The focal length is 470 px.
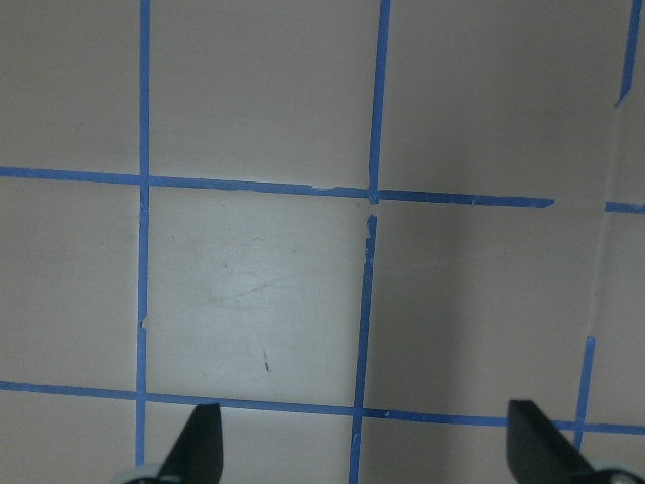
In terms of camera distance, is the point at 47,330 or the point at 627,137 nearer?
the point at 627,137

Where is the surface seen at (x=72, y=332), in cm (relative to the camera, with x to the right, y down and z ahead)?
(-27.7, 9.9, 50.6)

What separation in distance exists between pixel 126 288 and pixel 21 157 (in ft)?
0.57

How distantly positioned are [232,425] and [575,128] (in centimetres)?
47.6

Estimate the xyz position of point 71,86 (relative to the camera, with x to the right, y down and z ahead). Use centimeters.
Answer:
(-26.0, -15.7, 47.2)

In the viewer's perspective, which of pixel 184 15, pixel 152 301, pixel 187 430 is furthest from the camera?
pixel 152 301

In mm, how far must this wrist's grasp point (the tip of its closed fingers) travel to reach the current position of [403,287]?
337

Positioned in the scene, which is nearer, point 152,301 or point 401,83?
point 401,83

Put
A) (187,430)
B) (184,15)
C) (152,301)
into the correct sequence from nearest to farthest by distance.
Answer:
(187,430) → (184,15) → (152,301)

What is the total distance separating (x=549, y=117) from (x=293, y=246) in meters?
0.29

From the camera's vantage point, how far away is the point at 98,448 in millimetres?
523

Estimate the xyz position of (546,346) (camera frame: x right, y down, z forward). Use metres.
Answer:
(0.233, 0.112, 0.494)

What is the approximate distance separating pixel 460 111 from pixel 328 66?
0.14 meters

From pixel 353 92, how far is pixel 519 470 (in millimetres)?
395

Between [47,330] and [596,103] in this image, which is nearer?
[596,103]

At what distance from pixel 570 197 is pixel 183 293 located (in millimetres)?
414

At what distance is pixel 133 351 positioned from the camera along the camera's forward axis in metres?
0.51

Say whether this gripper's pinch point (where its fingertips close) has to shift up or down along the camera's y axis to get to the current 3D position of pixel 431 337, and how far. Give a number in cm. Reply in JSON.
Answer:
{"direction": "down", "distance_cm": 4.4}

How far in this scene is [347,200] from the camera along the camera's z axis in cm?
48.0

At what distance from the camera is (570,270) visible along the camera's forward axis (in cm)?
48.3

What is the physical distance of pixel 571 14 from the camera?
45.0 centimetres

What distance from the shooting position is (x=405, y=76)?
0.46m

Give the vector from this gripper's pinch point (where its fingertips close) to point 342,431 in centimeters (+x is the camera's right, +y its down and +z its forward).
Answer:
(0.5, 15.0, 35.2)

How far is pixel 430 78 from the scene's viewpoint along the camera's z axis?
18.19 inches

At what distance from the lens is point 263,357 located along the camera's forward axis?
1.654ft

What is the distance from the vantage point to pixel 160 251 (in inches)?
19.37

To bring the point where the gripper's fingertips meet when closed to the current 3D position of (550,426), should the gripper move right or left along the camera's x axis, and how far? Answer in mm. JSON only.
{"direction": "right", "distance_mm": 49}
